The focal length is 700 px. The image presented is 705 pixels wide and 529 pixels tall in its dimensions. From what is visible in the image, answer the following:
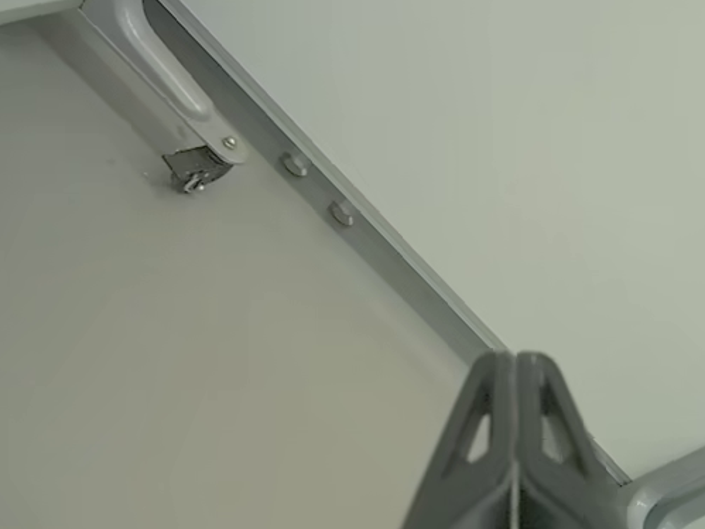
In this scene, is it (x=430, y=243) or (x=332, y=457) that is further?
(x=430, y=243)

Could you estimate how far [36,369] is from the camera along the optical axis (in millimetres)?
602

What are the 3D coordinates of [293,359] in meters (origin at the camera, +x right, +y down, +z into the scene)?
(-0.062, 0.105, 0.778)

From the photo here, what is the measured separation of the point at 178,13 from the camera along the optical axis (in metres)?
0.881

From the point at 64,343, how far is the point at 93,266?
3.48 inches

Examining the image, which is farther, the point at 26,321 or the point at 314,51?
the point at 314,51

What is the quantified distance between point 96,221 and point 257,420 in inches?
9.62

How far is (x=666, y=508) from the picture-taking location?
93.7cm

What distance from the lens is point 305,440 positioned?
0.724 metres

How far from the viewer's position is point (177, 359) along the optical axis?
2.253 feet

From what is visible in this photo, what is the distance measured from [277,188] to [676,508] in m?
0.725

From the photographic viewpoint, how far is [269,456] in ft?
2.249

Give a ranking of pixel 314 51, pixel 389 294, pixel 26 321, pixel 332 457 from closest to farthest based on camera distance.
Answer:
pixel 26 321, pixel 332 457, pixel 314 51, pixel 389 294

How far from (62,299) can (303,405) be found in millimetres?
248

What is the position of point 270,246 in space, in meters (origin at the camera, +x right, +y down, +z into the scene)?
(-0.093, -0.019, 0.864)

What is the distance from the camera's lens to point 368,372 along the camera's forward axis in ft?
2.769

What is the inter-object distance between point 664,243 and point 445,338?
0.333m

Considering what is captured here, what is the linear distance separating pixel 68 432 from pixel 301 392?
24.1 centimetres

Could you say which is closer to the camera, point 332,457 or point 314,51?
point 332,457

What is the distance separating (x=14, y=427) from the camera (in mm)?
564

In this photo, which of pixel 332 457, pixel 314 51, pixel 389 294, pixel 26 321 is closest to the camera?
pixel 26 321

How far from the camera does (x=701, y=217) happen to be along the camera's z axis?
2.478 feet

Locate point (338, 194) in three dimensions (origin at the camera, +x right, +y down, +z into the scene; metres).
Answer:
(-0.014, -0.089, 0.930)
